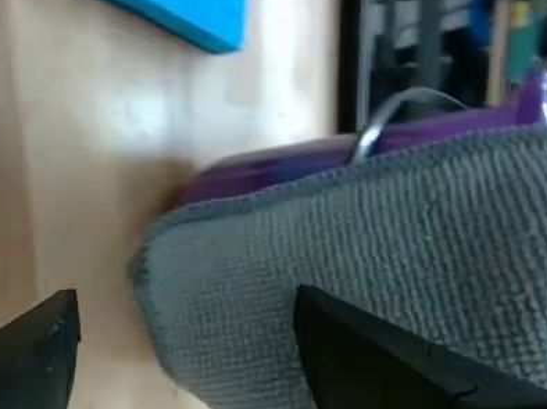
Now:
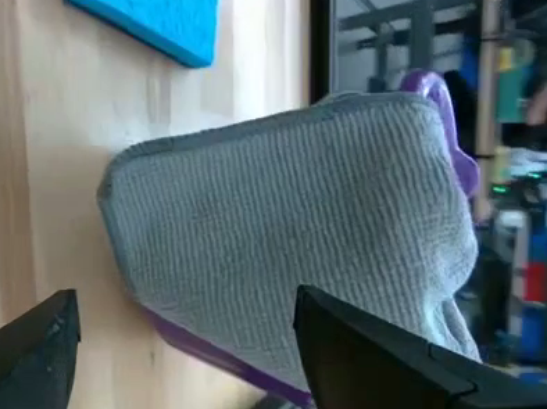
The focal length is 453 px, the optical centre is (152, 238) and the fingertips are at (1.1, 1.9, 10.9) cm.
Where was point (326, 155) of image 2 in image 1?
[430, 216]
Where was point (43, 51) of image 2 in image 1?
[42, 44]
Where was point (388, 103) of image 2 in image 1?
[518, 142]
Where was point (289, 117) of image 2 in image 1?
[378, 163]
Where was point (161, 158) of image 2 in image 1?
[211, 223]
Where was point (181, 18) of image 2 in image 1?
out of view
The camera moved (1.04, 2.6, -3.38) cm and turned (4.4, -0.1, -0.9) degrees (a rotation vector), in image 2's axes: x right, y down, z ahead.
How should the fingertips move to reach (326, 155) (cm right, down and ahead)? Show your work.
Same point in image 1: (430, 216)
Lens distortion: small
Without the rotation = (430, 216) rotated by (-4.4, 0.1, 0.9) degrees = (431, 255)
Parallax in x = 431 − 326 = 105 px
Pixels from centre = 431 − 152 = 279 px
Depth = (focal length × move right − pixels from centre × move ahead) / parallax = (453 × 1.04 − 279 × (-3.38)) / 105 = (471.12 − (-943.02)) / 105 = 1414.14 / 105 = 13.5 cm
Right of the camera = (x − centre x) × depth / focal length = (326 − 152) × 13.5 / 453 = 5.2 cm
Down from the camera = (y − centre y) × depth / focal length = (155 − 238) × 13.5 / 453 = -2.5 cm
From the fingertips = (right, down, depth) − fingertips = (5.2, -2.5, 13.5) − (1.1, 1.9, 10.9) = (4.1, -4.4, 2.6) cm
Between the fingers? no
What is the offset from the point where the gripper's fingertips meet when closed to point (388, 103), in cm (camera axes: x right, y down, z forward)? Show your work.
Same point in image 1: (518, 142)
Lens distortion: small
Without the rotation = (518, 142) rotated by (-4.4, 0.1, 0.9) degrees = (516, 183)
Parallax in x = 516 − 388 = 128 px
Pixels from centre = 516 − 152 = 364 px
Depth = (focal length × move right − pixels from centre × move ahead) / parallax = (453 × 1.04 − 364 × (-3.38)) / 128 = (471.12 − (-1230.32)) / 128 = 1701.44 / 128 = 13.3 cm
Right of the camera = (x − centre x) × depth / focal length = (388 − 152) × 13.3 / 453 = 6.9 cm
Down from the camera = (y − centre y) × depth / focal length = (103 − 238) × 13.3 / 453 = -4.0 cm
From the fingertips = (right, down, depth) − fingertips = (6.9, -4.0, 13.3) − (1.1, 1.9, 10.9) = (5.8, -5.9, 2.4) cm
Between the fingers? no
